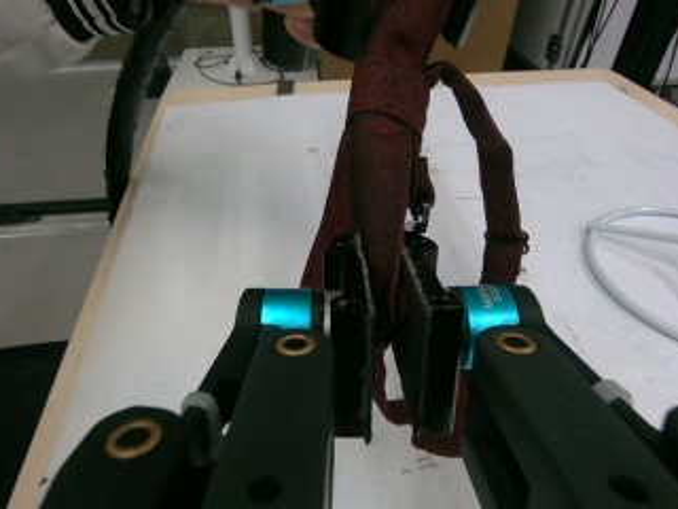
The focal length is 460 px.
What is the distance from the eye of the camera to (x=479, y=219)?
0.335 m

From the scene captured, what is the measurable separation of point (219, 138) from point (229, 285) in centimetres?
20.2

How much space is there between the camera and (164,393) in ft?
0.732

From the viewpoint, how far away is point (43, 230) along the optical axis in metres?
1.372

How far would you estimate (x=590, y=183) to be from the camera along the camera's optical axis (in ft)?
1.225

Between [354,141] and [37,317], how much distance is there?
50.48 inches

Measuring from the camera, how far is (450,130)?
444 mm

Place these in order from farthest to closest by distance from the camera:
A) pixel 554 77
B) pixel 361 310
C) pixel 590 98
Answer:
1. pixel 554 77
2. pixel 590 98
3. pixel 361 310

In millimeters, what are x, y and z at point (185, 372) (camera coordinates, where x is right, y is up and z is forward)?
(-78, -60, 233)

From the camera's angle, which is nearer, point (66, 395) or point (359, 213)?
point (359, 213)

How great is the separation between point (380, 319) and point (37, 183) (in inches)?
73.02

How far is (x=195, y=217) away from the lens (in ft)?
1.096

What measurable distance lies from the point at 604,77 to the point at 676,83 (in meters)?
2.110

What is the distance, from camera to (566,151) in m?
0.414

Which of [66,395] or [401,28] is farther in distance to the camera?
[66,395]

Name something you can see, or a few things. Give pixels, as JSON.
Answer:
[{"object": "neck strap", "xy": [498, 179]}, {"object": "bow tie", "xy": [388, 109]}]

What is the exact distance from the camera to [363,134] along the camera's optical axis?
0.300 feet

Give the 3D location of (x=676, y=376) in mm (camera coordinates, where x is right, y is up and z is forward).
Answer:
(170, -62, 235)
